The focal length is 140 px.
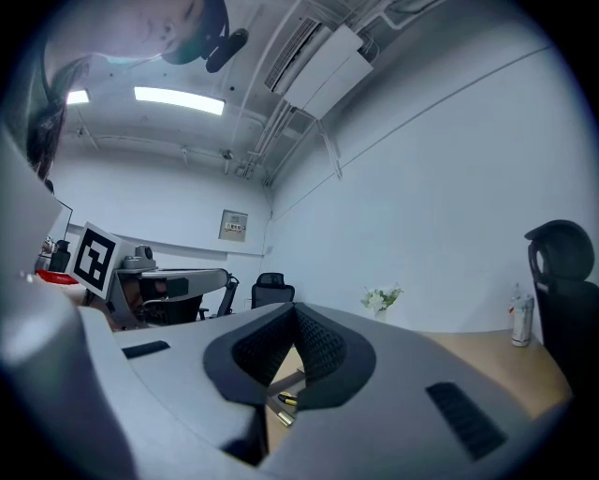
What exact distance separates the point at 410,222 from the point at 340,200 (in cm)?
67.7

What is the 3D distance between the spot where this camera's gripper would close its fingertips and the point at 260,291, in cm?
160.4

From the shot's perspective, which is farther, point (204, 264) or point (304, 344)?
point (204, 264)

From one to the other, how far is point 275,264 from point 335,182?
158.0 cm

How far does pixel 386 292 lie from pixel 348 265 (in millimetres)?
630

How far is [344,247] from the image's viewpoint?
1172mm

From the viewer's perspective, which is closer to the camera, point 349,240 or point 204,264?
point 349,240

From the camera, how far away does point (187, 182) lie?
6.931 feet

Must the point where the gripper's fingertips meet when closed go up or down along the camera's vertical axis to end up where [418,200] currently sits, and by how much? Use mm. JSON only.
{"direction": "up", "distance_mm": 272}

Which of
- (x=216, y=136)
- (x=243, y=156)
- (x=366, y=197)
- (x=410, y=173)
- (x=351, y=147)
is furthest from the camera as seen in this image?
(x=243, y=156)

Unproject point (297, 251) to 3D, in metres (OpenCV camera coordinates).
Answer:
(-0.009, 0.202, 1.807)

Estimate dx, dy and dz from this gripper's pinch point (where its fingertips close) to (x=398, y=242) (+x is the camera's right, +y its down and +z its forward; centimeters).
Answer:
(64.9, -1.3, 68.4)

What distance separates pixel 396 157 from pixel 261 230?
2.37m

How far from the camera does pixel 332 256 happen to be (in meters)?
1.27

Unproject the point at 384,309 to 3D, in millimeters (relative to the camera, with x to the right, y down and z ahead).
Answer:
(357, 305, 492)

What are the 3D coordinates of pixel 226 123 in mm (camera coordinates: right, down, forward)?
(-1106, -1737, 1693)

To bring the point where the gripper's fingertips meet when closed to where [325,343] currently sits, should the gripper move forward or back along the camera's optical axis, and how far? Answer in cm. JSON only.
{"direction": "back", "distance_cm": 3.8}

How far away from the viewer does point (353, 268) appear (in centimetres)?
106.2

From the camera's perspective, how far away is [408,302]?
0.67m

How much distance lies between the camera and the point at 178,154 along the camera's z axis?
194.7 centimetres

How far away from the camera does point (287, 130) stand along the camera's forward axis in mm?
1903

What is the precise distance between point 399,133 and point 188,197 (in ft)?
9.84

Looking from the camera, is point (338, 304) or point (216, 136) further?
point (216, 136)

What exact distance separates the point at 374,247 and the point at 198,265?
98.26 inches

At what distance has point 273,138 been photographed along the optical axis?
1936 mm

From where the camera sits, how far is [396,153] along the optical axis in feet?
2.71

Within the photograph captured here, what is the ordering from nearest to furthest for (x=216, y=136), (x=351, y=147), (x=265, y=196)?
1. (x=351, y=147)
2. (x=216, y=136)
3. (x=265, y=196)
